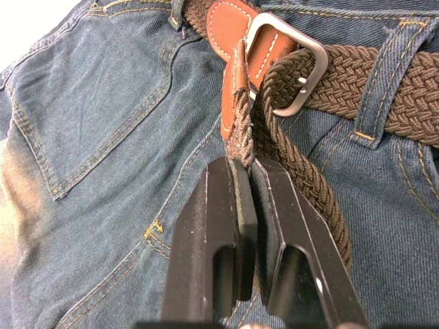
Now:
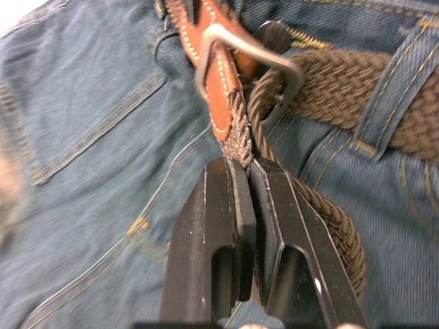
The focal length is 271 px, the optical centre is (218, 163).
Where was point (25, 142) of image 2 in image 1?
[43, 161]
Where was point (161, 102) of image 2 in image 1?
[165, 111]
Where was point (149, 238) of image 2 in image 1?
[164, 240]
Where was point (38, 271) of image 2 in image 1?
[63, 281]
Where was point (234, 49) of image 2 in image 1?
moved
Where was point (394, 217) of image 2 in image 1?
[392, 200]
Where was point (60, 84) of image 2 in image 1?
[71, 103]
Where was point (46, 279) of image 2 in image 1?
[72, 288]
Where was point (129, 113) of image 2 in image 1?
[137, 124]
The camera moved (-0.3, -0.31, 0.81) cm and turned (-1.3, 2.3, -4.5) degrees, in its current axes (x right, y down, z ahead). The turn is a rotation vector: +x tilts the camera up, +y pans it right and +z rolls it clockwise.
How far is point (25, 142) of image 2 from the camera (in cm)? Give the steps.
Match in image 1: (43, 161)
Lens distortion: small
With the camera's turn undone = (43, 161) rotated by (1.3, -2.3, 4.5) degrees = (28, 140)
Shift in x = 28 - 25 = 3 px, too small to triangulate
Depth ≈ 24.7 cm
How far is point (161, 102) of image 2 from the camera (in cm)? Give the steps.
Match in image 1: (165, 111)
Lens distortion: small
With the camera's turn undone = (165, 111) rotated by (1.3, -2.3, 4.5) degrees = (158, 100)
Shift in x = 158 - 161 = -3 px, too small to triangulate
Depth ≈ 18.1 cm
